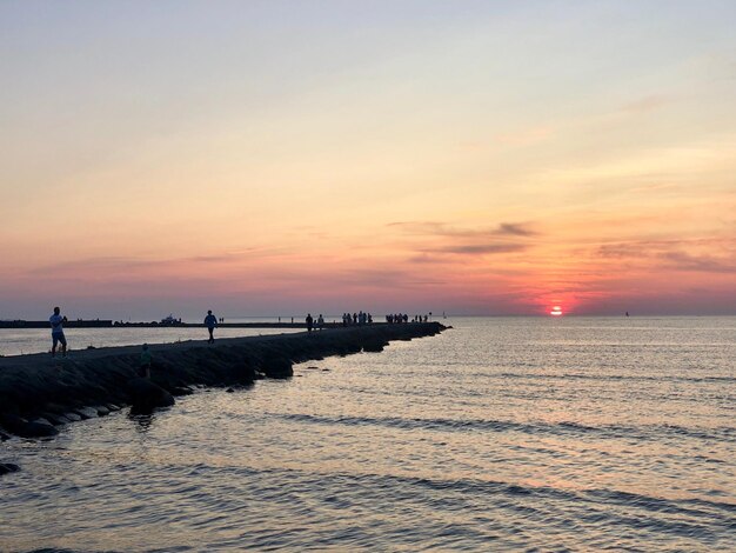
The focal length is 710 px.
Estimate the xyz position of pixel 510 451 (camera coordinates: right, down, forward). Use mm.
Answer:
(4465, 5458, 22328)

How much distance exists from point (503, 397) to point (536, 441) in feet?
43.1

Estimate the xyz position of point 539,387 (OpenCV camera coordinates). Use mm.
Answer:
(10111, 6567, 42219)

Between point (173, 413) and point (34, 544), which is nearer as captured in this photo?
point (34, 544)

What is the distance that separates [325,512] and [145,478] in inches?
221

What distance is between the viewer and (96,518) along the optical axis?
15.0 metres

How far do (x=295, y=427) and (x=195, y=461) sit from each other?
6.39 metres

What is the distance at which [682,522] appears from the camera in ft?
48.9

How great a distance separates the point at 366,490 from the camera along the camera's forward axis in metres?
17.5

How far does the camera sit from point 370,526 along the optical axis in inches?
577

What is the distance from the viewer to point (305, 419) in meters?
28.4

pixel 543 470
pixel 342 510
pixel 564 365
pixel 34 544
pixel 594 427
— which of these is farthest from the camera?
pixel 564 365

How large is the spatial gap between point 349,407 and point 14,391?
1356cm

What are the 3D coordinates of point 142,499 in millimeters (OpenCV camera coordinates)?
(-5196, 5142, 16484)

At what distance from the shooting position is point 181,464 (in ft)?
66.1

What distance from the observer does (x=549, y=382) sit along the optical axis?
4531 centimetres

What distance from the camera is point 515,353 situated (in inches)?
3142

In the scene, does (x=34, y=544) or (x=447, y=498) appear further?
(x=447, y=498)

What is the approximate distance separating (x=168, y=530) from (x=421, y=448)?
390 inches

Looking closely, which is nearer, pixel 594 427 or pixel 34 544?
pixel 34 544

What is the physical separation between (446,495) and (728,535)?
600cm

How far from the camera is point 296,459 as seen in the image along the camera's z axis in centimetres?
2084

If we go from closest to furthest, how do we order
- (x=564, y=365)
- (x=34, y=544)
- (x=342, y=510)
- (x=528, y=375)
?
(x=34, y=544) → (x=342, y=510) → (x=528, y=375) → (x=564, y=365)
